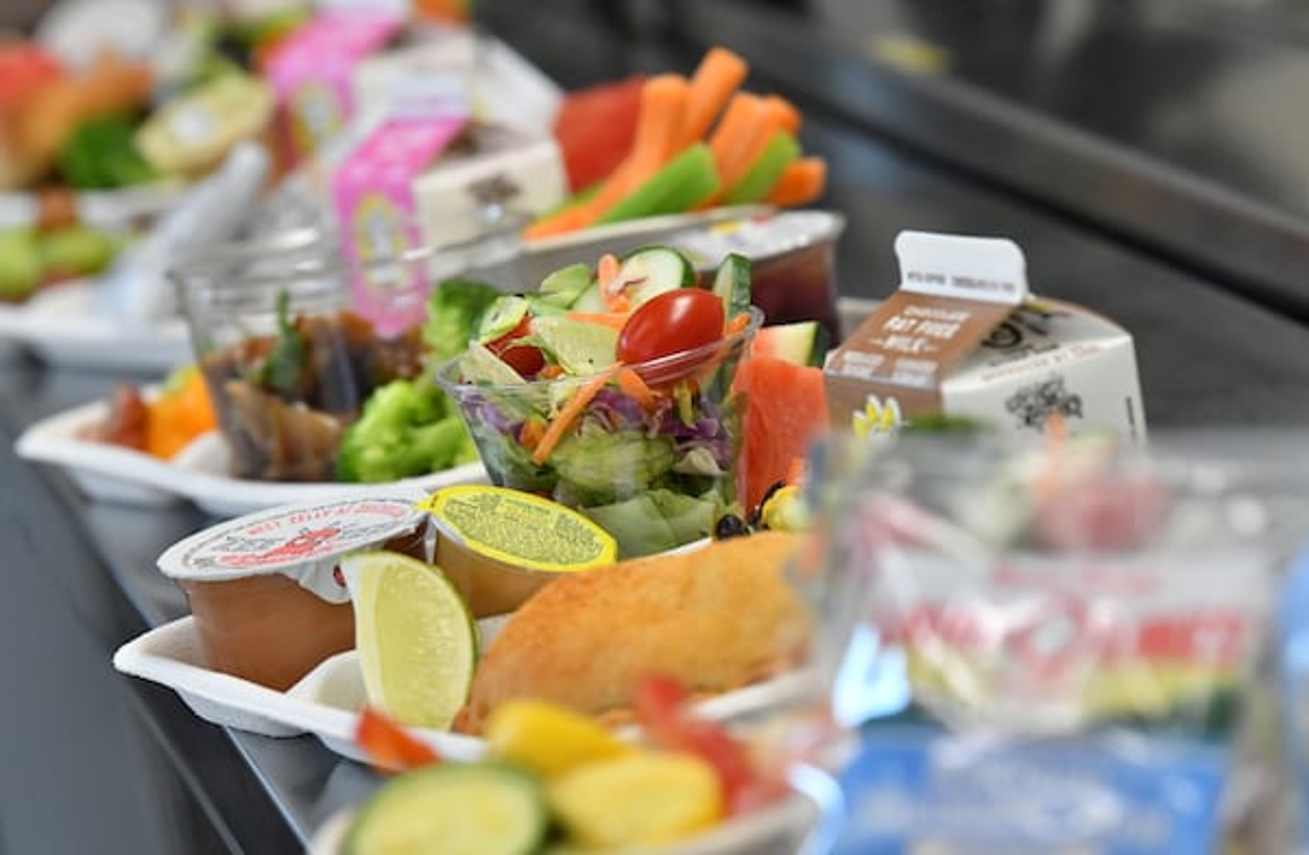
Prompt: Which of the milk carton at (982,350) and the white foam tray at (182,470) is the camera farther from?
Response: the white foam tray

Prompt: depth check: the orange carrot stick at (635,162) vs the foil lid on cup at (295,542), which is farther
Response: the orange carrot stick

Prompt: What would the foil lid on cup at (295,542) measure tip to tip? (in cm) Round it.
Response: 8 cm

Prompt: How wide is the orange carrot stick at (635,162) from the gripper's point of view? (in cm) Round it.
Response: 1 cm

